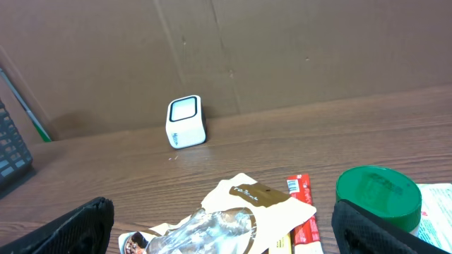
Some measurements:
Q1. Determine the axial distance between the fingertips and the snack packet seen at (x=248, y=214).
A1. about 14.2 cm

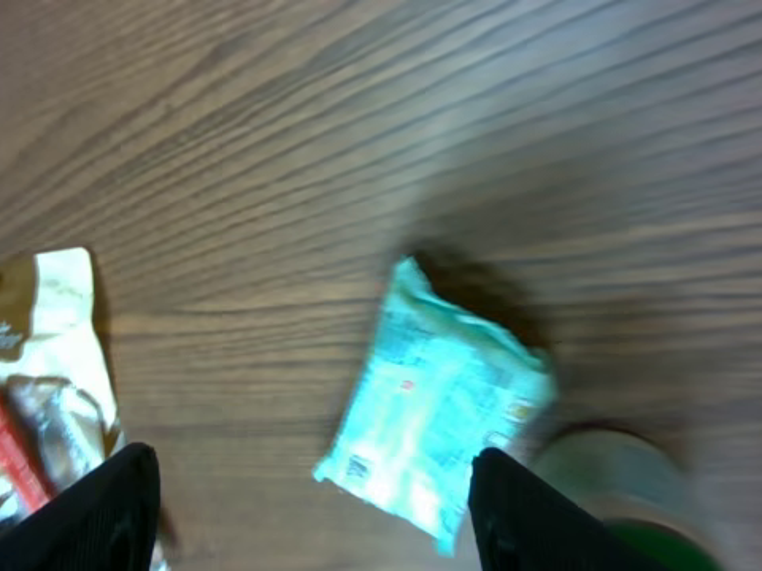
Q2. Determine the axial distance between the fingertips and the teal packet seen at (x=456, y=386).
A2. about 10.2 cm

